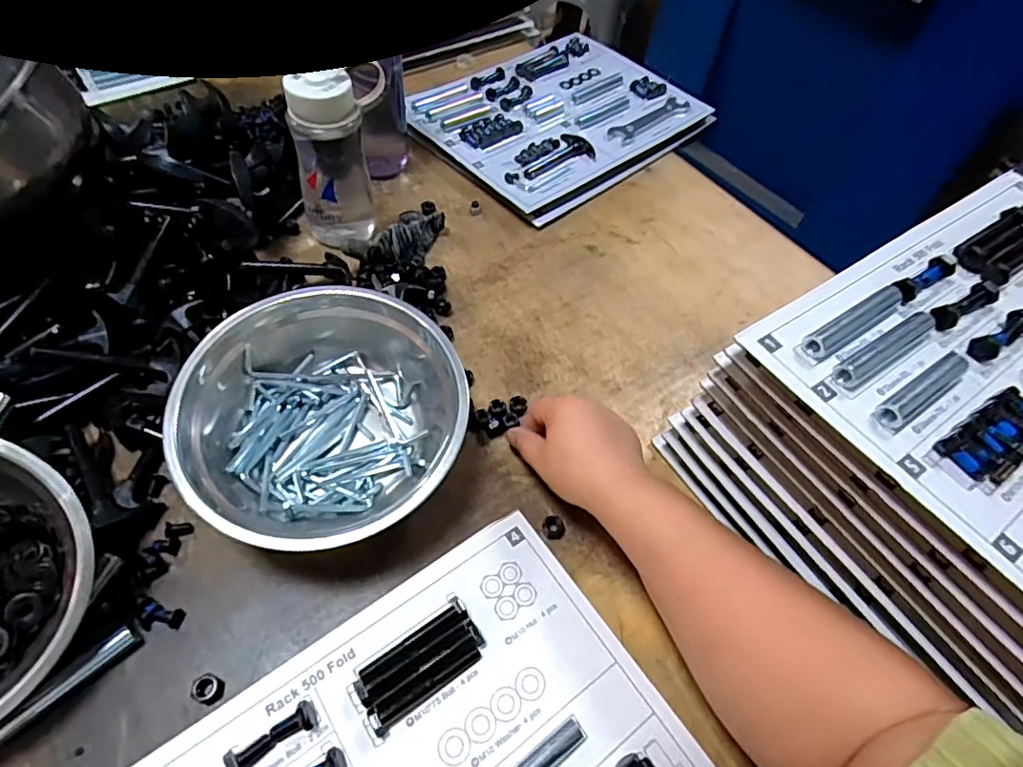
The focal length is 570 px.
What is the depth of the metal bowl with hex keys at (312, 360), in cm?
44.9
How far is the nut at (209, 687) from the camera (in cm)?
37.2
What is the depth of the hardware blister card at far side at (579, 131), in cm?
78.0
